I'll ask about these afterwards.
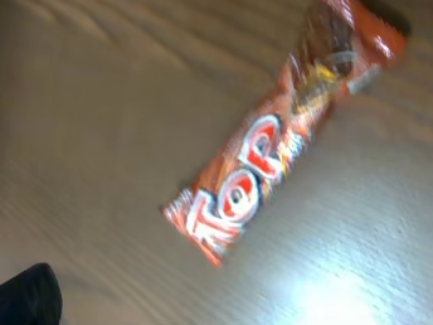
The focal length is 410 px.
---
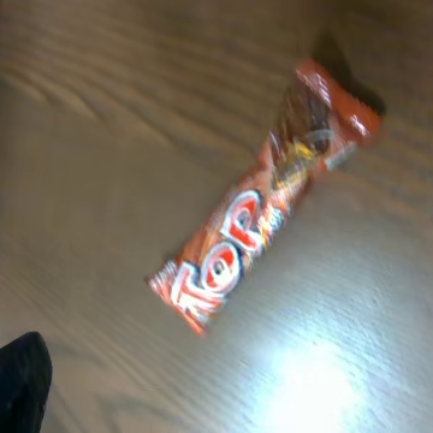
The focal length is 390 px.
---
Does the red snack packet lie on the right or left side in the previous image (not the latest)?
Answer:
Right.
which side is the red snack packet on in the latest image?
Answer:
Right.
